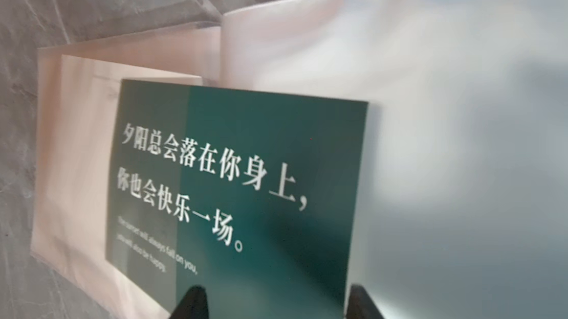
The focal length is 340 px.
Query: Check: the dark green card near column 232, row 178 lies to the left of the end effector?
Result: yep
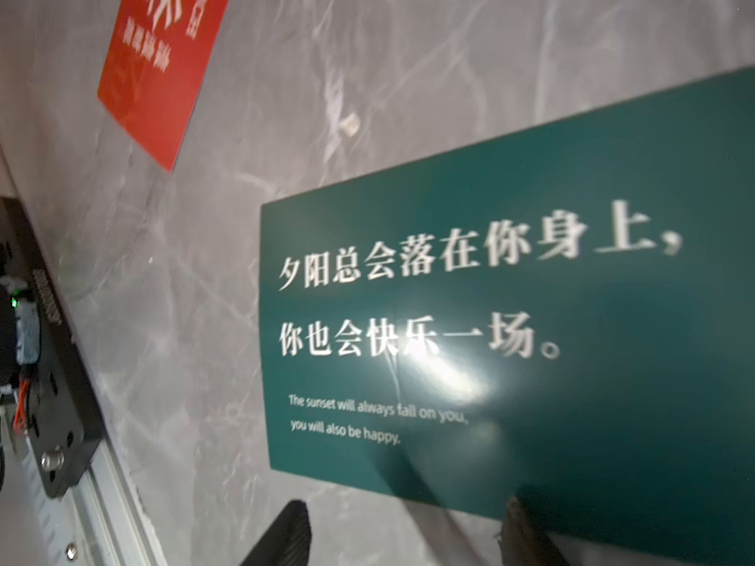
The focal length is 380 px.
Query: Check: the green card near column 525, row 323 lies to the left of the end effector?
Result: nope
